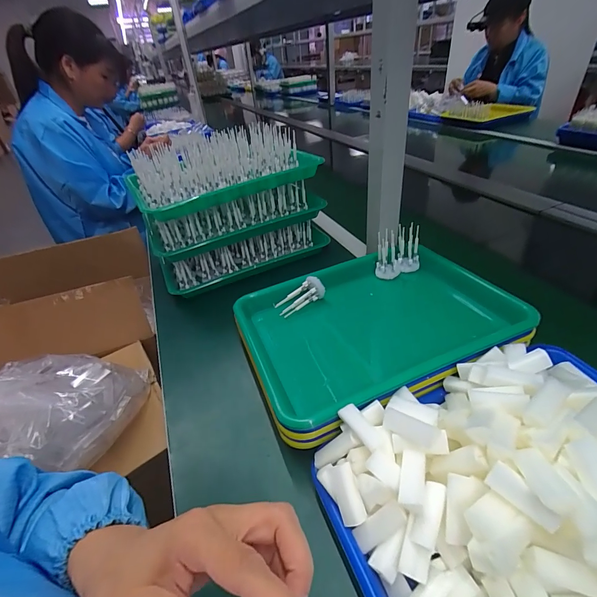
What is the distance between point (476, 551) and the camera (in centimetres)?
22.1

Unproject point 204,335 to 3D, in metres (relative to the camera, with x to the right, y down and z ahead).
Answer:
(-0.158, 0.062, 0.551)

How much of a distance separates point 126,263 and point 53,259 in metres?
0.212

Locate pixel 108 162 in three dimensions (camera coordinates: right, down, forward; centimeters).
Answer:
(-64.1, -45.8, 110.8)

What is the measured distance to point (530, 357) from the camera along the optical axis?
334mm

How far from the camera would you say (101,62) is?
3.266 feet

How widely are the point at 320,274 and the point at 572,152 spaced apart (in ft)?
3.804

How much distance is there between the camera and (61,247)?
1016 millimetres

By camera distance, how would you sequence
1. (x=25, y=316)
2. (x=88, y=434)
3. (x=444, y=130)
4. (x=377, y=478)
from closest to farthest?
(x=377, y=478) < (x=88, y=434) < (x=25, y=316) < (x=444, y=130)

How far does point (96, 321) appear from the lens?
845mm

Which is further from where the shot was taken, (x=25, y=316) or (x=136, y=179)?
(x=25, y=316)

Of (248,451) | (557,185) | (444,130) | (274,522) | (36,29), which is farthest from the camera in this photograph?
(444,130)

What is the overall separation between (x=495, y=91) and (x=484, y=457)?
1.903 meters

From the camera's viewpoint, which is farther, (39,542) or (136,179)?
(136,179)

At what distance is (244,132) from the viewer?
66.6 cm

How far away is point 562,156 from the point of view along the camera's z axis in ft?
3.802

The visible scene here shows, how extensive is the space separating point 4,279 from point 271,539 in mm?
1227

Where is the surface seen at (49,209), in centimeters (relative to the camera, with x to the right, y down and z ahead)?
(-79.8, -28.7, 105.5)

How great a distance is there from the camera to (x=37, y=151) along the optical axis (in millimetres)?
950

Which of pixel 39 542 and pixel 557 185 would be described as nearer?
pixel 39 542

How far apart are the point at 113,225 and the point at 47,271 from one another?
25.3 cm

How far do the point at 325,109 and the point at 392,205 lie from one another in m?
2.174

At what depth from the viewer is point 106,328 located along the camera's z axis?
2.780ft
